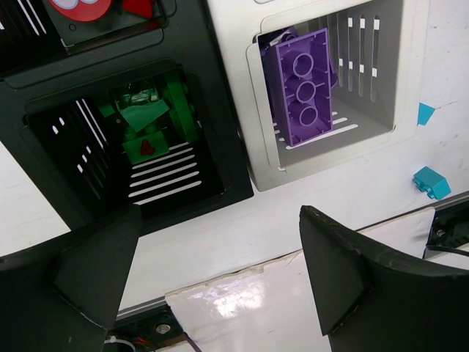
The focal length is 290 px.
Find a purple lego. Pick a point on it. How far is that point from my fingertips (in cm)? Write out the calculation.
Where the fingertips would meet: at (218, 211), depth ≈ 14.9 cm
Purple lego: at (298, 72), depth ≈ 16.6 cm
Forward = object depth - fingertip depth = 16.6 - 14.9 = 1.7 cm
Right of the fingertips ≈ 4.6 cm
Down from the fingertips ≈ -7.8 cm
Straight-line distance = √(forward² + right² + down²) = √(1.7² + 4.6² + (-7.8)²) = 9.2 cm
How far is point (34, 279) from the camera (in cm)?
7.1
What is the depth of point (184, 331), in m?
0.447
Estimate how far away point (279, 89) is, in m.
0.167
